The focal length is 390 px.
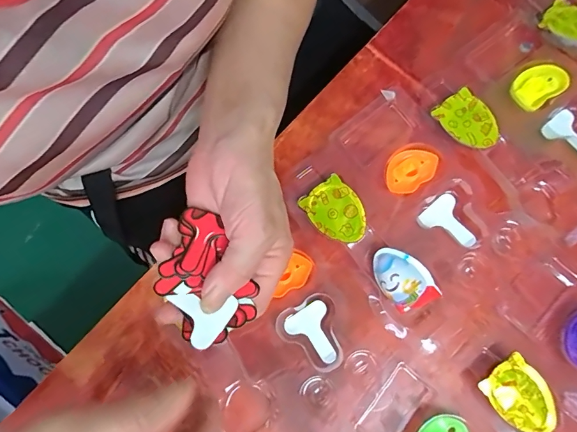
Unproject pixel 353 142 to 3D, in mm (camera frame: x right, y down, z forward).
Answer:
(56, -63, 332)

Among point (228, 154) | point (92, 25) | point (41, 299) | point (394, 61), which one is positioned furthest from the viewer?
point (41, 299)

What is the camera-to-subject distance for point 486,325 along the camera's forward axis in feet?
0.99

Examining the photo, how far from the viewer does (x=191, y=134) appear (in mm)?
350

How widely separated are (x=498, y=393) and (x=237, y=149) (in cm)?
24.7

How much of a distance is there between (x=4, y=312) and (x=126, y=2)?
101.1 centimetres

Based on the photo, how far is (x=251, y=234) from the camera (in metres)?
0.22

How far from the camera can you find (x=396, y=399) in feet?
0.96

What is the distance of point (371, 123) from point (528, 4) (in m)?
0.17

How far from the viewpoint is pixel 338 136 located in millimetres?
333

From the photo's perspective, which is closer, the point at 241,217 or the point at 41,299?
the point at 241,217

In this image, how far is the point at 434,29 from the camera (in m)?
0.36

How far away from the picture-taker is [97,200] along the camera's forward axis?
37.0cm

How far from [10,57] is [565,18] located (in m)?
0.41

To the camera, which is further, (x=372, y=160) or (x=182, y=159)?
(x=182, y=159)

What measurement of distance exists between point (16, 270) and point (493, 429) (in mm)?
1096

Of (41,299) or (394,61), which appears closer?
(394,61)

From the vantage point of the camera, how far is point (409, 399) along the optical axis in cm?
29.3

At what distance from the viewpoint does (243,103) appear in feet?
0.80

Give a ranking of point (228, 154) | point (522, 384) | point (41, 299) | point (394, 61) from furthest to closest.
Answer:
1. point (41, 299)
2. point (394, 61)
3. point (522, 384)
4. point (228, 154)

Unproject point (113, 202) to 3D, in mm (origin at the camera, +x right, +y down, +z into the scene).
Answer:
(-169, -13, 374)

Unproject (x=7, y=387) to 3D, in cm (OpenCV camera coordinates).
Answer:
(-52.0, 31.8, 72.0)

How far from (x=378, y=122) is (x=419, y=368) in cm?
20.1
